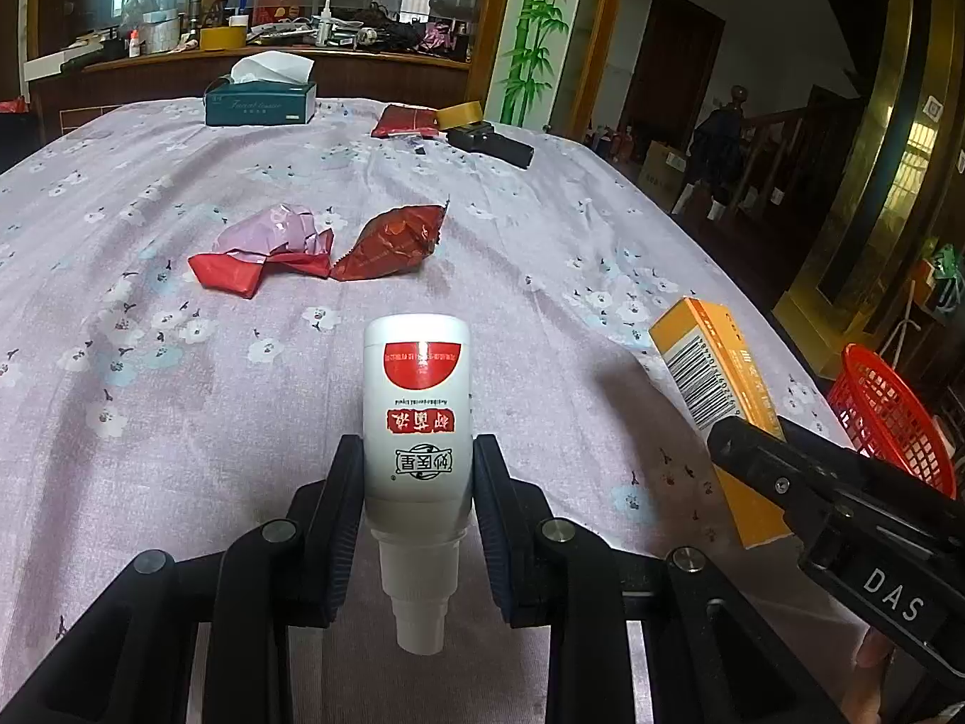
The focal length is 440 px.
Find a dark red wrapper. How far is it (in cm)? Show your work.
Location: (395, 239)
Opposite edges: (380, 214), (395, 272)
Apparent size = √((395 - 380)² + (272 - 214)²) = 60 px
Real size ≈ 3.6 cm
Depth = focal length · real size / apparent size = 440 · 3.6 / 60 = 26.4 cm
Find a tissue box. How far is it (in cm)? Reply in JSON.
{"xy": [254, 101], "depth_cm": 49.5}
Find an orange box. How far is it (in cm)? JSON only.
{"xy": [699, 341], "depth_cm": 14.5}
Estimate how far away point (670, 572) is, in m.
0.061
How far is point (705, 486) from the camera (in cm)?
17.4
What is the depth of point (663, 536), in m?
0.153
